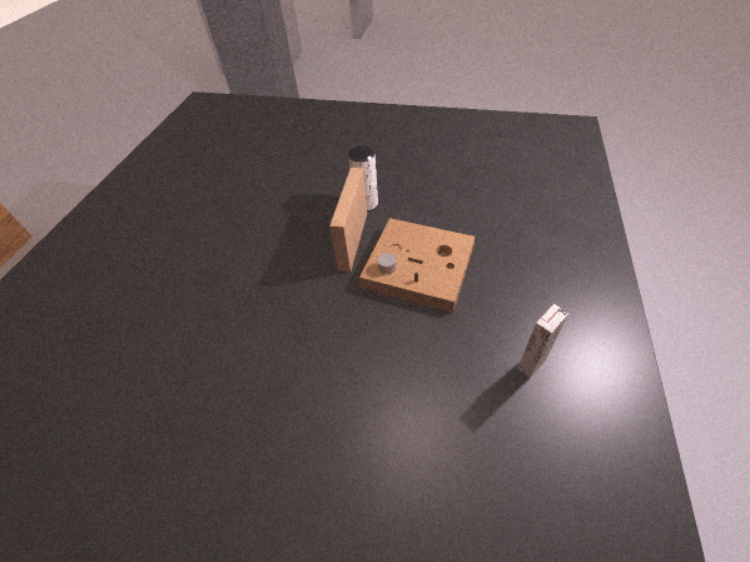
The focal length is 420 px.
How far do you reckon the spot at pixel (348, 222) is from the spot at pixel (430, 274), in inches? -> About 6.7 in
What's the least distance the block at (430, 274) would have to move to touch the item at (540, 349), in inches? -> About 5.4 in
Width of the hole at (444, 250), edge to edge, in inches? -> About 1.2 in
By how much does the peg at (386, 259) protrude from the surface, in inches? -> About 0.9 in
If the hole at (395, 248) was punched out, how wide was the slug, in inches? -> About 0.9 in
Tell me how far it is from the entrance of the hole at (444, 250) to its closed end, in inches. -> About 0.9 in
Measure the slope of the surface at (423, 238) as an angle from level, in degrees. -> About 0°
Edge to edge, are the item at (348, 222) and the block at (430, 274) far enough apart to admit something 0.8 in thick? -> Yes
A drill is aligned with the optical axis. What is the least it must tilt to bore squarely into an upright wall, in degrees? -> About 51°
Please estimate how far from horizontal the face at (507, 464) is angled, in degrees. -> About 0°
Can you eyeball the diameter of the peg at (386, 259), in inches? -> About 1.3 in
